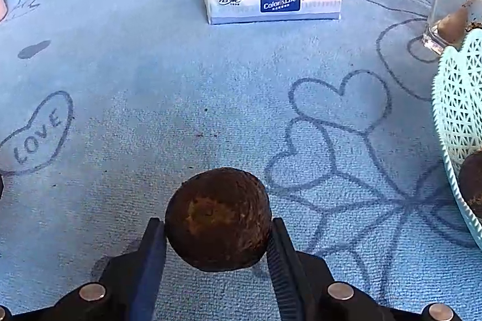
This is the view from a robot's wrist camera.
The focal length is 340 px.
Operator: Could you estimate how far the spoon @ 451,27 is from the camera, in m? Answer in JSON.
Robot: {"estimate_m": 0.231}
Operator: What gripper opening do I need for the dark brown fruit @ 218,216, in m? Answer in JSON.
Robot: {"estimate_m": 0.037}
Operator: distance from the dark brown fruit @ 218,216 to the spoon @ 451,27, in m? Answer in JSON.
Robot: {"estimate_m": 0.272}
